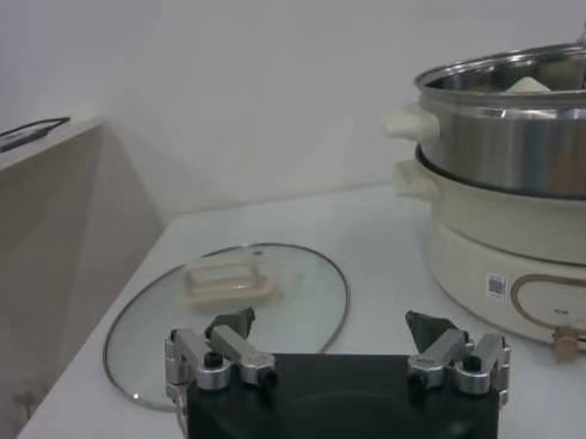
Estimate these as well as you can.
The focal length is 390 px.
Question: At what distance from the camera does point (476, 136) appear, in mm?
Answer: 288 mm.

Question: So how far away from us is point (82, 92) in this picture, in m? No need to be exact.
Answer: 0.70 m.

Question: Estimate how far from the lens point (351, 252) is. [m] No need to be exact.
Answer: 0.54 m.

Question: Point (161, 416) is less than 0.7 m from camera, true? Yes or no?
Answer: Yes.

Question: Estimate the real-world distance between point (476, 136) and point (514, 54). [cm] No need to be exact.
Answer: 23 cm.

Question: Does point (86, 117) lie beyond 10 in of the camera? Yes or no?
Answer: Yes.

